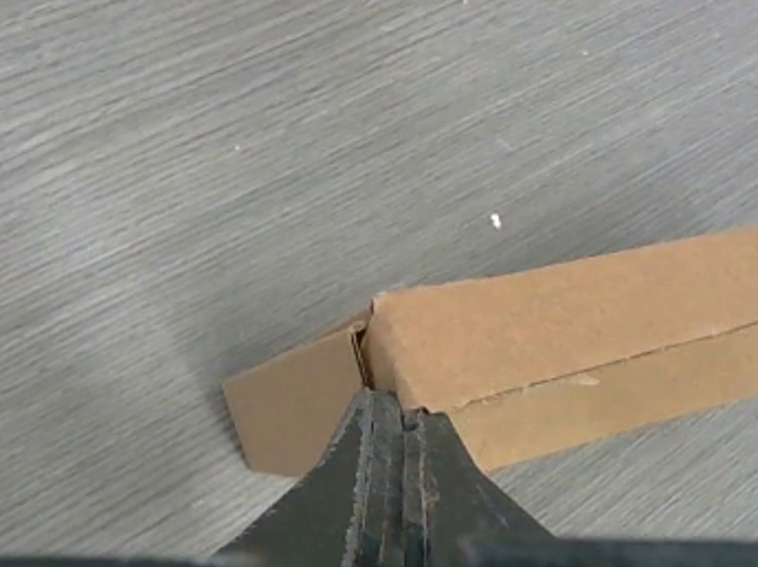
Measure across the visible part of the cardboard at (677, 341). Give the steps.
Physical span ≈ 3.4 cm
Edge pixels: (659, 245), (691, 411)
Span in pixels = sqrt((691 - 659)^2 + (411 - 245)^2) = 169 px
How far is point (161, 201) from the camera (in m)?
0.27
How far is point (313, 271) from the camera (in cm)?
28.9
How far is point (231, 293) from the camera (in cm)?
27.8
